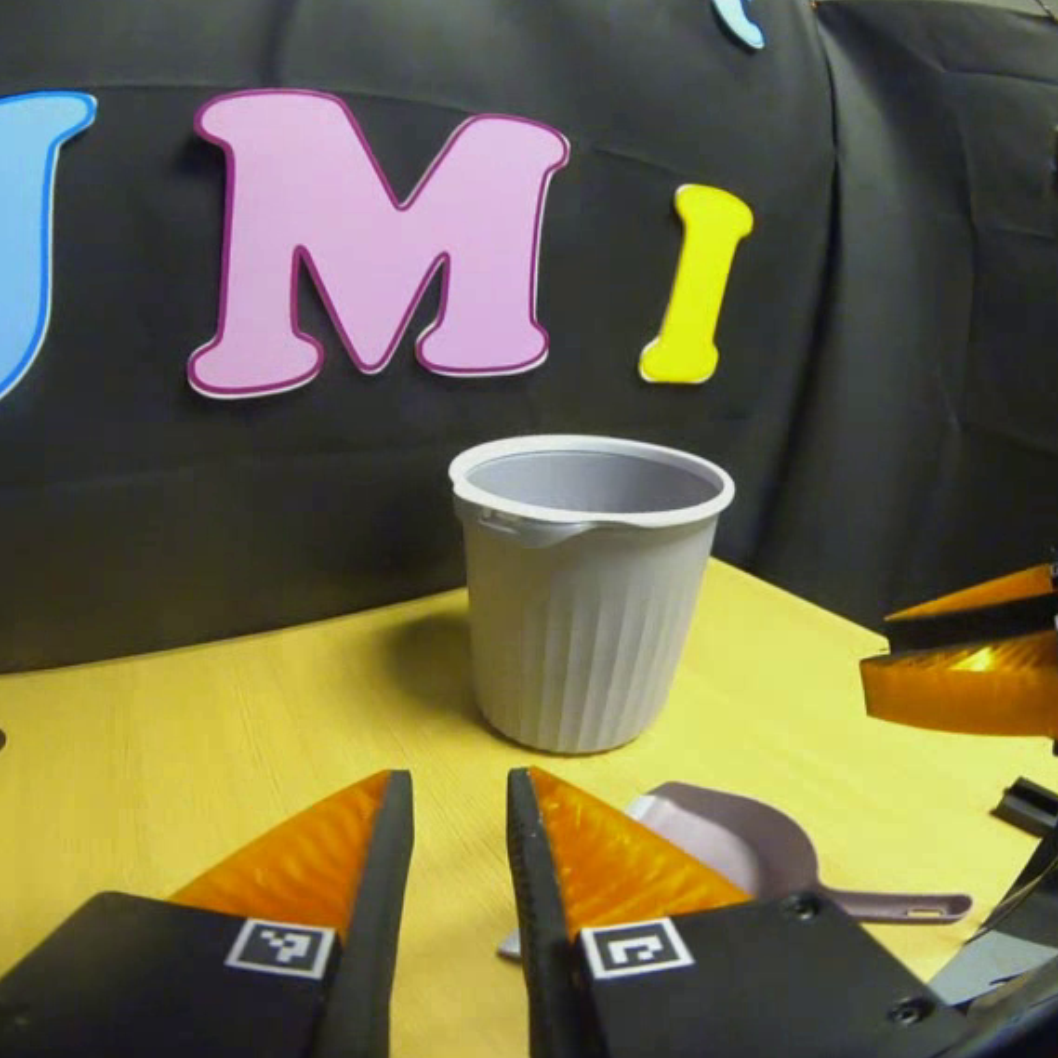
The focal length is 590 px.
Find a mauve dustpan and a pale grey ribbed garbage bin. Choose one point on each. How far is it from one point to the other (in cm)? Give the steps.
Mauve dustpan: pixel (759, 848), depth ~ 33.2 cm
Pale grey ribbed garbage bin: pixel (586, 592), depth ~ 41.2 cm
Offset across the image ~ 25.6 cm
Depth offset = 41.2 - 33.2 = 8.0 cm
Total distance = sqrt(offset across the image**2 + depth offset**2) = sqrt(25.6**2 + 8.0**2) = 26.8 cm
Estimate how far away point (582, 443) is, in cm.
58.6
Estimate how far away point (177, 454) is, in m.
0.518
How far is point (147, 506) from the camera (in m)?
0.524
